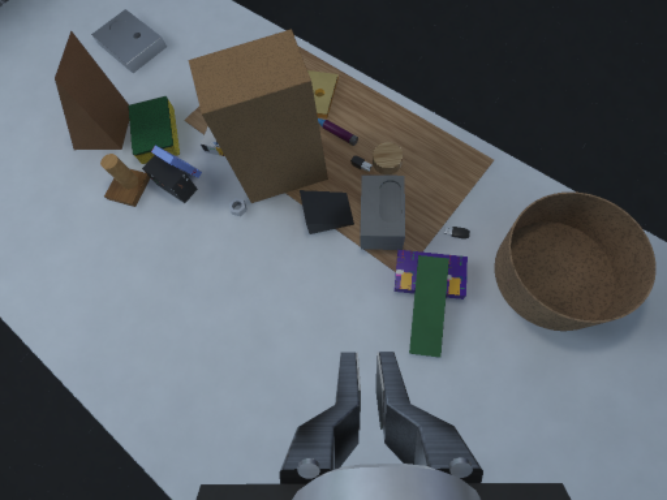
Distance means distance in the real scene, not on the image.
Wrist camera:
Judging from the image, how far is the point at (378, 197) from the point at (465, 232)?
0.15 metres
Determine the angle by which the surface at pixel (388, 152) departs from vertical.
90°
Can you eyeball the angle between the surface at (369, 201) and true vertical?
90°
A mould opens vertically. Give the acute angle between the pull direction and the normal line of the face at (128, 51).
1°
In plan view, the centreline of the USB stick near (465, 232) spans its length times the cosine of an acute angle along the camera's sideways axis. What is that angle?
13°
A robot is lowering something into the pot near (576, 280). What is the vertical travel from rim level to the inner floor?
0.09 metres
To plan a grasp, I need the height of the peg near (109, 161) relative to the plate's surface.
0.07 metres
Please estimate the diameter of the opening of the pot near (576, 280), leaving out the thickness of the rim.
0.18 metres
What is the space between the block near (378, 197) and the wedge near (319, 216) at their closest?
0.01 metres
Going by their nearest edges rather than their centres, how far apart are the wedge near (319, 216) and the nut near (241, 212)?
0.10 metres
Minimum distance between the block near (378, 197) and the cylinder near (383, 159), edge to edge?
0.03 metres
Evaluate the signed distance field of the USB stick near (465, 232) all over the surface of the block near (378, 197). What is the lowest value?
0.07 metres
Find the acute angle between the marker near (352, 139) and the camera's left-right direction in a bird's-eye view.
36°
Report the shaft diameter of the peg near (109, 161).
0.03 metres
